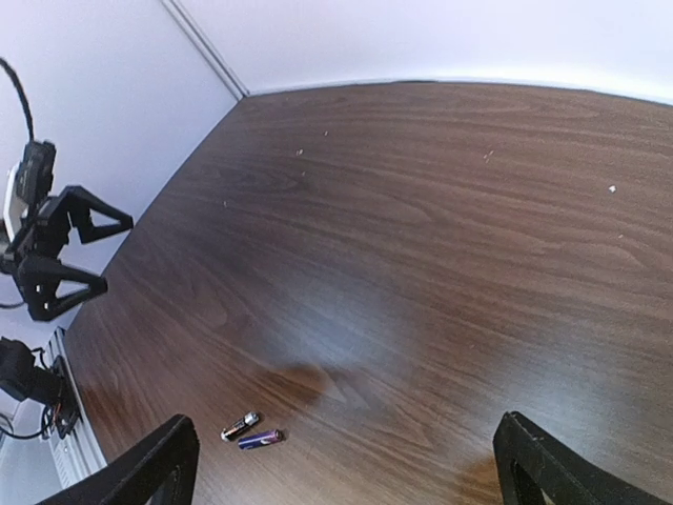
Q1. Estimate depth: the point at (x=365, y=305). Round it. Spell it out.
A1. Thirty-two centimetres.

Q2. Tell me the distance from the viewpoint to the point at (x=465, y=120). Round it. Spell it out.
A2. Forty centimetres.

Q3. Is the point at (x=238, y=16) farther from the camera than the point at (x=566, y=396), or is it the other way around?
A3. The point at (x=238, y=16).

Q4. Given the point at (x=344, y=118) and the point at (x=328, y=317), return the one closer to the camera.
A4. The point at (x=328, y=317).

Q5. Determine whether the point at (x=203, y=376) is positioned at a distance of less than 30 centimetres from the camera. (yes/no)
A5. No.

